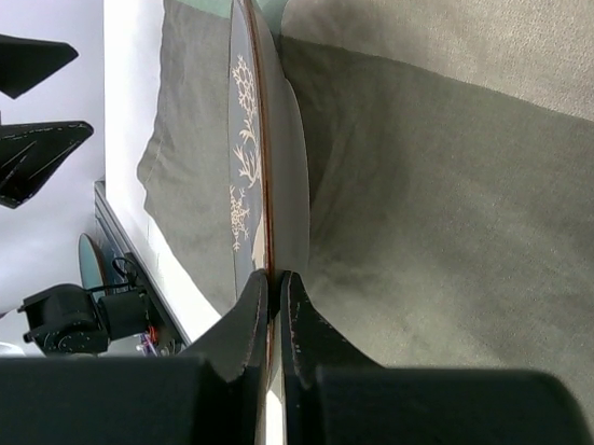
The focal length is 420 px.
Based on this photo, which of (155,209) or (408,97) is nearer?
(408,97)

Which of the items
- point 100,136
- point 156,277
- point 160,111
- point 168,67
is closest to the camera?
point 168,67

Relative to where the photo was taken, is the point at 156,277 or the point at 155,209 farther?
the point at 156,277

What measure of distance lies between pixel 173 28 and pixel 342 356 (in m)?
0.396

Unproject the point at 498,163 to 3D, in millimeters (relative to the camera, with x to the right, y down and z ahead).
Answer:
(80, -24, 170)

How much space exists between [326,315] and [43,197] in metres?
0.660

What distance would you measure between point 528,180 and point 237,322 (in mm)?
129

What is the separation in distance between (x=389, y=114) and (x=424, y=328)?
0.105 m

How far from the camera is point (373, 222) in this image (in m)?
0.226

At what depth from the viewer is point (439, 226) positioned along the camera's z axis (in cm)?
19.1

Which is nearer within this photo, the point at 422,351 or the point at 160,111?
the point at 422,351

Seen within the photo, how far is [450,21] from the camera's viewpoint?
178 mm

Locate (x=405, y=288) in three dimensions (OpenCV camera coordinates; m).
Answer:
(0.054, 0.033, 0.211)

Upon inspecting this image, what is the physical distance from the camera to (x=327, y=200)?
0.253 meters

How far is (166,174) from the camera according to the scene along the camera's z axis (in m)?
0.439

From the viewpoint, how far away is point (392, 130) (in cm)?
20.7

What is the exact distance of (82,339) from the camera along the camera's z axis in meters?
0.502

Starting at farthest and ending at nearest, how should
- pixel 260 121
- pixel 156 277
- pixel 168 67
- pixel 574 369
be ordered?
1. pixel 156 277
2. pixel 168 67
3. pixel 574 369
4. pixel 260 121

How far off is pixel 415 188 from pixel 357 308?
0.079 metres

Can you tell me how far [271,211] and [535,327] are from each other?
0.384 ft

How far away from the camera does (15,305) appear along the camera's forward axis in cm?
79.8

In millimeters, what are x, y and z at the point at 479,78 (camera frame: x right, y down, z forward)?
(73, -58, 173)

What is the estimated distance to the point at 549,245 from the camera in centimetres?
16.1
